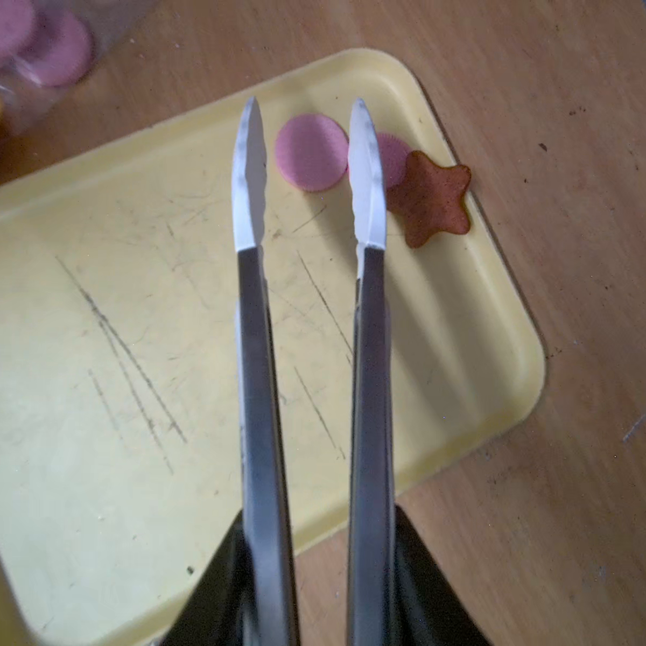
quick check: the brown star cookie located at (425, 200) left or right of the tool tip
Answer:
right
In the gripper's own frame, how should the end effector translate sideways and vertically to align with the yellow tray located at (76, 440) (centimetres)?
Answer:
left: 12.1 centimetres, down: 4.7 centimetres
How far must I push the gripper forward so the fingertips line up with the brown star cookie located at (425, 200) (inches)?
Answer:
5.8 inches
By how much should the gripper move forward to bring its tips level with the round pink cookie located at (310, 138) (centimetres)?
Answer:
17.2 centimetres
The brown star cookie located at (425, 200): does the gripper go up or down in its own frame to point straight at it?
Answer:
up
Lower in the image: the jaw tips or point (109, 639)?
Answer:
point (109, 639)
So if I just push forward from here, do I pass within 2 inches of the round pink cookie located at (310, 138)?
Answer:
nope
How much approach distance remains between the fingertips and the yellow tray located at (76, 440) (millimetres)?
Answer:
76 millimetres
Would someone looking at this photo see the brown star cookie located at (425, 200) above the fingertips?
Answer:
yep
